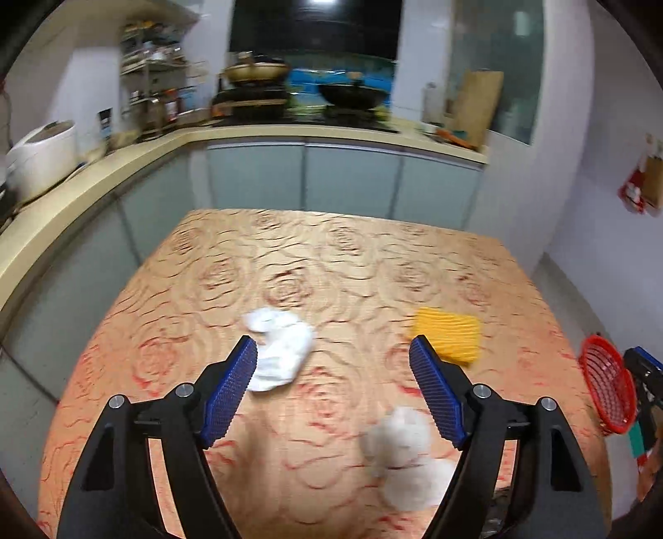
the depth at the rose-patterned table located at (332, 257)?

It's roughly 0.360 meters from the lens.

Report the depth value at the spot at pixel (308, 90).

Depth: 1.097 meters.

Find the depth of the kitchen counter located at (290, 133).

I'd estimate 0.779 meters.

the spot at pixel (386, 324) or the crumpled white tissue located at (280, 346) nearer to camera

The crumpled white tissue located at (280, 346).

